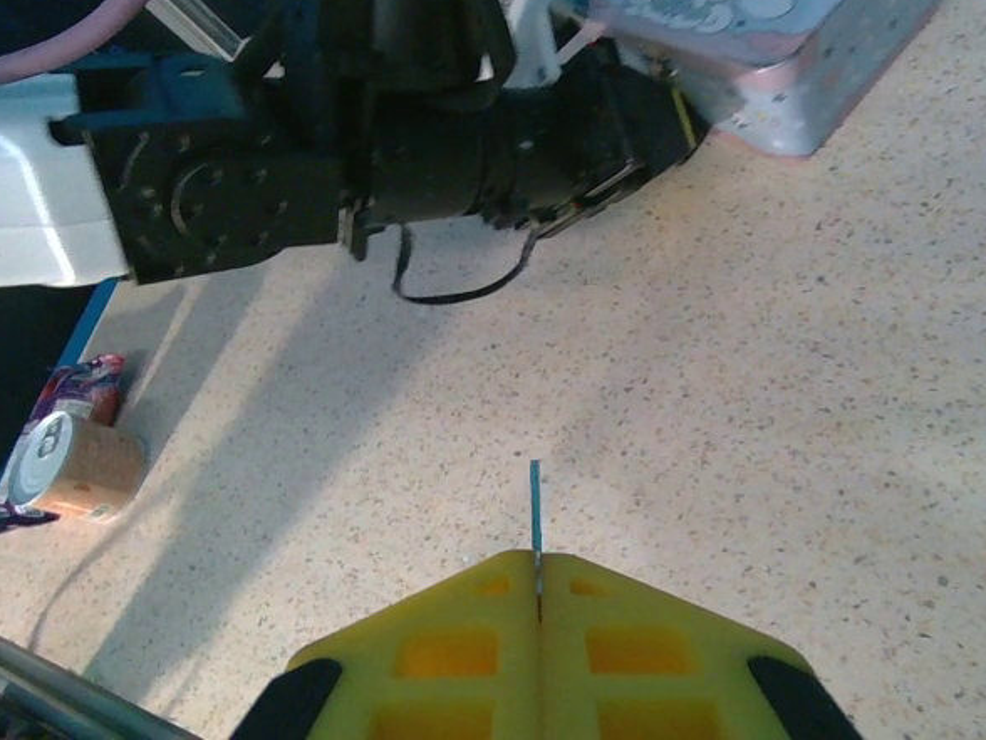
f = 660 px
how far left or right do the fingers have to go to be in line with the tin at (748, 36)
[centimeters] Right 10.2cm.
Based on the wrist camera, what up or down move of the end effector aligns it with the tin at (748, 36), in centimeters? Up 6.6cm.
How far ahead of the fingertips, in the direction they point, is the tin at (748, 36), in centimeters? Roughly 28.1cm.
